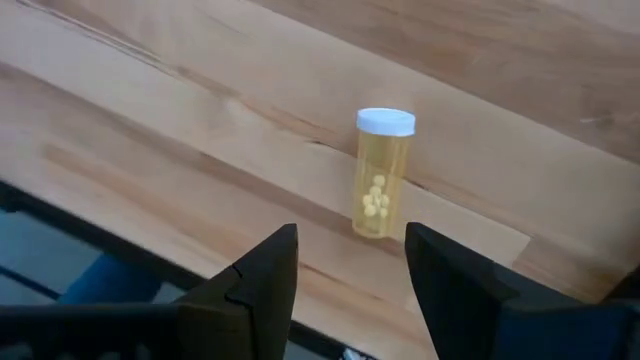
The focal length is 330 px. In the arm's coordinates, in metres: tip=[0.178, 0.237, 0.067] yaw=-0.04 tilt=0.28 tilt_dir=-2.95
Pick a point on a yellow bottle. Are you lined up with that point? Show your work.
Yellow bottle: pixel (385, 124)
Spot straight below the gripper: (381, 164)
Gap right in the image ≈ 0.001 m
Gap up in the image ≈ 0.022 m
Image right, in the arm's axes = (cos(yaw), sin(yaw)) = (cos(-0.04), sin(-0.04)) = (0.999, -0.040)
Image up, in the arm's axes = (-sin(yaw), cos(yaw)) = (0.040, 0.999)
Move = gap right × image right + gap up × image up = 0.001 × (0.999, -0.040) + 0.022 × (0.040, 0.999) = (0.002, 0.022) m
Target = tip + move = (0.178, 0.237) + (0.002, 0.022) = (0.180, 0.259) m
Length of the move = √(0.002² + 0.022²) = 0.022 m
Lined up (within 0.02 m)? 0.022 ≥ 0.02, so no
